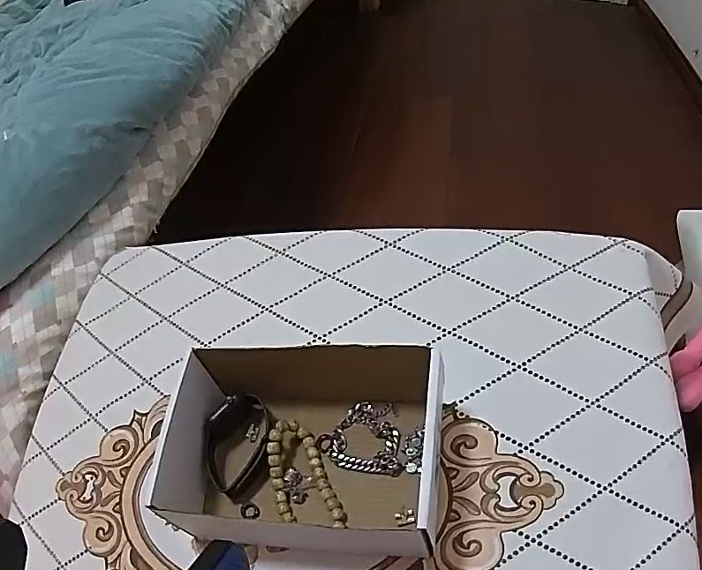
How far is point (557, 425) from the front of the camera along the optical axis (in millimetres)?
357

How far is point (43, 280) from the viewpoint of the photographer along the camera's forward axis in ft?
1.819

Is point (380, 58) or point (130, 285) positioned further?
point (380, 58)

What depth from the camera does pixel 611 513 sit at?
307mm

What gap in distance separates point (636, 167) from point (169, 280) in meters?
1.134

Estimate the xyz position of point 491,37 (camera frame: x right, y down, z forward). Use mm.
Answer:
(441, -898, 1752)

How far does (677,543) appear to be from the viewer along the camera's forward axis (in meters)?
0.280

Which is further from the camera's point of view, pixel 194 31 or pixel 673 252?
pixel 673 252

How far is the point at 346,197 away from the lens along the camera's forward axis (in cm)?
126.7

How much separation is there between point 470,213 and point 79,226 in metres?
0.813

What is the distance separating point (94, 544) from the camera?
14.47 inches

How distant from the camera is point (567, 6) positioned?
1.921 m

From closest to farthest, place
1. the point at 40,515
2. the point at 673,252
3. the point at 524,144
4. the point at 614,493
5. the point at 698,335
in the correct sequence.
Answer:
the point at 614,493, the point at 40,515, the point at 698,335, the point at 673,252, the point at 524,144

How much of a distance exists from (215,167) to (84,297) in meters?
0.945

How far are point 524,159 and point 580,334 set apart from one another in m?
0.958

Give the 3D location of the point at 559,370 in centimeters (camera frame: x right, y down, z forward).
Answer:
(15.7, 6.3, 38.6)

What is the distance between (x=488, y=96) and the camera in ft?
4.842

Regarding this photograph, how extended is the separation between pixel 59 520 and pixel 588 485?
427 millimetres

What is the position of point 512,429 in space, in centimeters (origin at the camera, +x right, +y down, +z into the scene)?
(11.4, 10.2, 36.3)

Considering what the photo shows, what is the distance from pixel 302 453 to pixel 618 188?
1.072 m

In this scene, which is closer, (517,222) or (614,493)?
(614,493)

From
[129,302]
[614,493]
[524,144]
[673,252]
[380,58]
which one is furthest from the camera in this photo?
[380,58]

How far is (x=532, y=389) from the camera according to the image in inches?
14.97
